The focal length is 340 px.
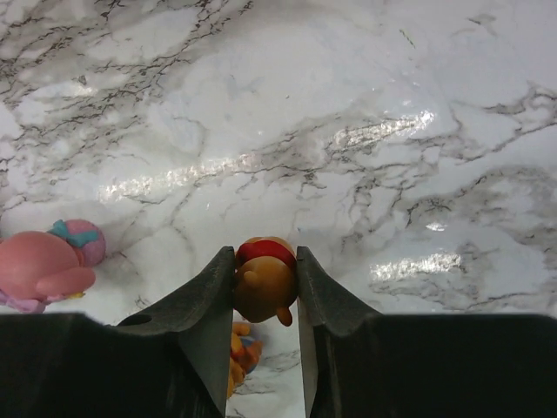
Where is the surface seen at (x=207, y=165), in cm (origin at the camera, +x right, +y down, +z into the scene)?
(-4.6, -2.9, 21.3)

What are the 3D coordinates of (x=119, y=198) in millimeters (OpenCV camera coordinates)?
(-105, -8, 222)

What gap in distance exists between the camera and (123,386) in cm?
4.6

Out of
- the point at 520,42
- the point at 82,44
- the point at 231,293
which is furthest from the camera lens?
the point at 82,44

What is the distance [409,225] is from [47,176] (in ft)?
0.775

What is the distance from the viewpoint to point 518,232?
7.69 inches

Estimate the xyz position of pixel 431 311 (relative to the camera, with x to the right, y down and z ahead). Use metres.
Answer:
(0.091, 0.060, 0.204)

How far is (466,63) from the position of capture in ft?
0.629

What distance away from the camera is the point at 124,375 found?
4.6 centimetres

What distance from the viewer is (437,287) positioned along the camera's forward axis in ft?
0.666

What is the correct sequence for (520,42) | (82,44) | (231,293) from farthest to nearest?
(82,44) > (520,42) > (231,293)

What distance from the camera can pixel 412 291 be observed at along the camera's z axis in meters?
0.205

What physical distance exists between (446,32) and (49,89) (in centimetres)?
24.9

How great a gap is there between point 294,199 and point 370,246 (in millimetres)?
53

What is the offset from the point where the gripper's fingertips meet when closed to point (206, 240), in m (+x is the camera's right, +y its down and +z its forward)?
(-0.041, -0.001, 0.068)

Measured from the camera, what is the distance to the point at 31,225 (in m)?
0.231

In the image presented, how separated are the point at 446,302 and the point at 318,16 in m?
0.186

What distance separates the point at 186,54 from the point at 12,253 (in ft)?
0.485

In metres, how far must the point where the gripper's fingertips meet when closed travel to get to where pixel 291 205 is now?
0.066

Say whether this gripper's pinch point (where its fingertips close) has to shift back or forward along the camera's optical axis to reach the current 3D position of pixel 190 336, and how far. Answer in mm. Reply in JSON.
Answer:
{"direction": "back", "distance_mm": 83}

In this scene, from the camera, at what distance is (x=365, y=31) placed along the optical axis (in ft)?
0.645

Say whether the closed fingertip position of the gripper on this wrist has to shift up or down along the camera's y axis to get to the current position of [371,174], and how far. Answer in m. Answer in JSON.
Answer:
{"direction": "up", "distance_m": 0.041}

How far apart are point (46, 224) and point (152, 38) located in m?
0.142

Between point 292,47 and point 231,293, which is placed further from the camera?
point 292,47

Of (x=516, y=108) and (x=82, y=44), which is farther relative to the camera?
(x=82, y=44)

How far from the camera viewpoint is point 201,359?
7.5 cm
